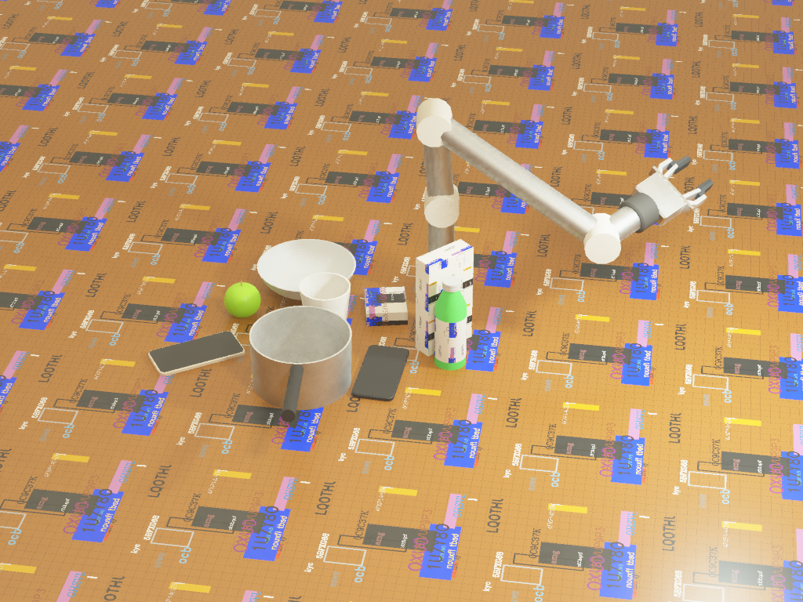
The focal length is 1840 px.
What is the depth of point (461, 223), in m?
3.52
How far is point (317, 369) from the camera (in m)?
2.99
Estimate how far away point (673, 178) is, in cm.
366.5
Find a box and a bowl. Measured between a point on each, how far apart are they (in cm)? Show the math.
Box: at (385, 306), depth ≈ 323.0 cm
Bowl: at (303, 262), depth ≈ 337.8 cm
Difference in the image plane ≈ 17.2 cm
Depth difference = 337.8 − 323.0 = 14.8 cm
Straight-line distance = √(difference in the image plane² + depth difference²) = √(17.2² + 14.8²) = 22.7 cm
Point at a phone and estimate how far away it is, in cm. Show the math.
Position in the image: (196, 353)
Edge pixels: (154, 364), (238, 342)
Span in the image = √((238 − 154)² + (364 − 342)²) = 87 px
Physical span ≈ 15.3 cm
Depth = focal length × physical span / span in the image = 1840 × 15.3 / 87 = 323.6 cm
